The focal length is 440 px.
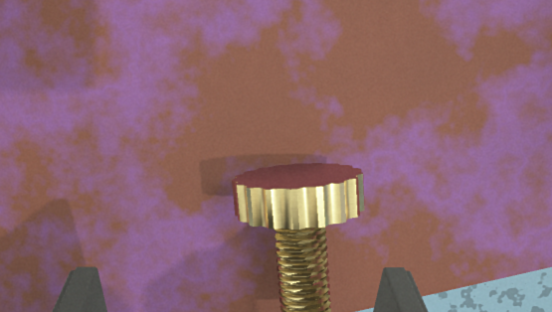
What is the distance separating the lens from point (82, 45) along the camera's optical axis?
0.141m

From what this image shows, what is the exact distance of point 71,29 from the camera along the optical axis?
14.0cm

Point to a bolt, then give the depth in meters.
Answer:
(303, 248), 0.129 meters

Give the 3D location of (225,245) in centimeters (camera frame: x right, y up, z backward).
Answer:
(-1.8, -3.2, -15.4)

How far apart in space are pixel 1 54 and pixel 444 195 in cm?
15.6

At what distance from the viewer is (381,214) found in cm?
15.5

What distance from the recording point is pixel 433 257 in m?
0.158

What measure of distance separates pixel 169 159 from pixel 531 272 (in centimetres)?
13.3

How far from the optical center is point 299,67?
0.480 feet

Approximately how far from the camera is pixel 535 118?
153 mm

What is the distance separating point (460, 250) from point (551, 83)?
0.062 metres

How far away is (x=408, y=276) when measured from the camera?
0.103 metres

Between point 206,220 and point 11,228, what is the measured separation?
0.227ft

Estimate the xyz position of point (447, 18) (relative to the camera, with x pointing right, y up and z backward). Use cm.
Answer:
(5.4, 4.4, -14.7)

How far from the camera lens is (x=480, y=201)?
0.156 meters
